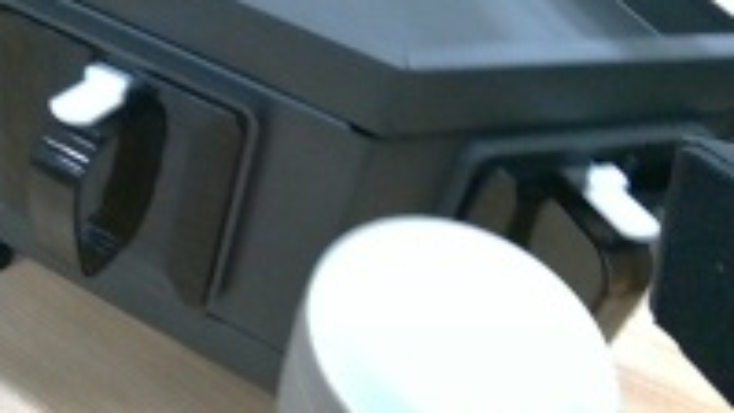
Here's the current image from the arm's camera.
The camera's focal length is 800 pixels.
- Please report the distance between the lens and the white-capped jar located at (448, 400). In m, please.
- 0.140 metres
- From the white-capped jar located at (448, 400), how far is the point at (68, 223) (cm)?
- 11.7 centimetres
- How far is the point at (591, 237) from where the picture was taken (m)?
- 0.221 metres
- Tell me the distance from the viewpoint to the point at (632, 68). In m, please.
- 0.214 metres
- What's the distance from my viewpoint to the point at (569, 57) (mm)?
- 204 millimetres
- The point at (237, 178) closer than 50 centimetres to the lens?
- Yes
